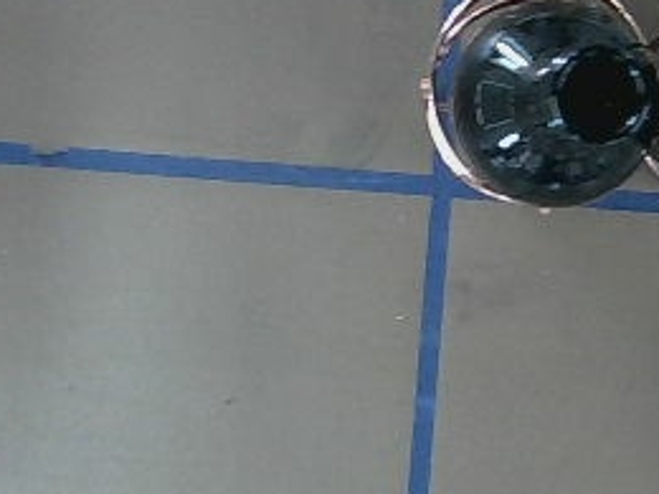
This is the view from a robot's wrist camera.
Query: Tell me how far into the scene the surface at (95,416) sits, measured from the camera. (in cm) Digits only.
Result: 57.4
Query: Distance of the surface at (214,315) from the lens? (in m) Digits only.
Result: 0.566
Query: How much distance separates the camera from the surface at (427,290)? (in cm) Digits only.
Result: 55.5
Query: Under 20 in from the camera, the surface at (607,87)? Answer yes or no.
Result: Yes
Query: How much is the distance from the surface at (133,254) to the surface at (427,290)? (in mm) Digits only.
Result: 138
